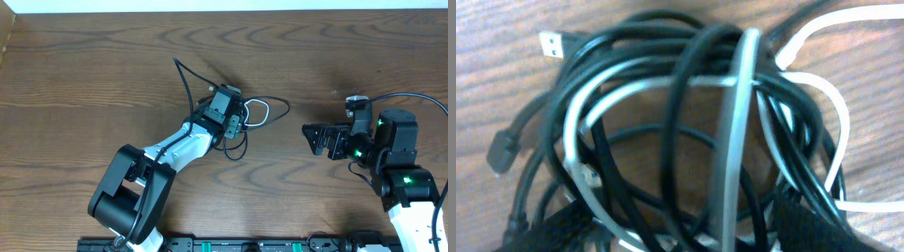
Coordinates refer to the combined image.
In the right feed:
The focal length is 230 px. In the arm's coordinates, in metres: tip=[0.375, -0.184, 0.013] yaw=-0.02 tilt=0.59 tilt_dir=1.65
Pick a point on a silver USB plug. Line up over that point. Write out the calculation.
Silver USB plug: pixel (552, 45)
Going straight down, the gripper lands at: (682, 197)
Gap right in the image ≈ -0.076 m
Gap up in the image ≈ 0.083 m
Image right, in the arm's axes = (cos(yaw), sin(yaw)) = (cos(-0.02), sin(-0.02)) = (1.000, -0.020)
Image up, in the arm's axes = (-sin(yaw), cos(yaw)) = (0.020, 1.000)
Move = gap right × image right + gap up × image up = -0.076 × (1.000, -0.020) + 0.083 × (0.020, 1.000) = (-0.074, 0.085) m
New position = tip + move = (0.375, -0.184) + (-0.074, 0.085) = (0.301, -0.099) m
Length of the move = √((-0.074)² + 0.085²) = 0.113 m
Lined up already (within 0.02 m)? 0.113 ≥ 0.02, so no
